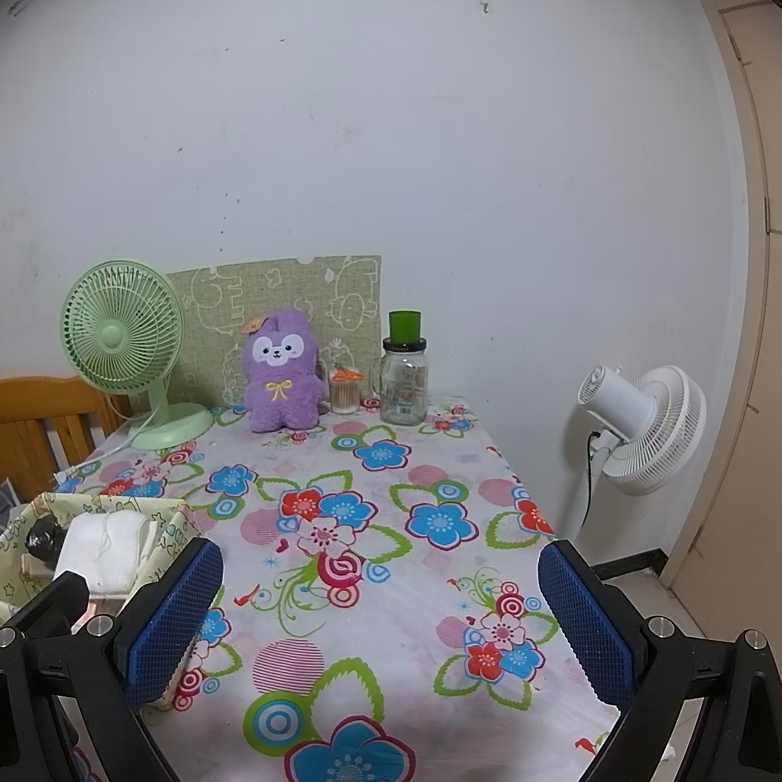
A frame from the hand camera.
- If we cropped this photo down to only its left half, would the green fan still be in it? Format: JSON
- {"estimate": "yes"}
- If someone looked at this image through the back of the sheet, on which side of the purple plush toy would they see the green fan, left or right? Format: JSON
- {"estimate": "right"}
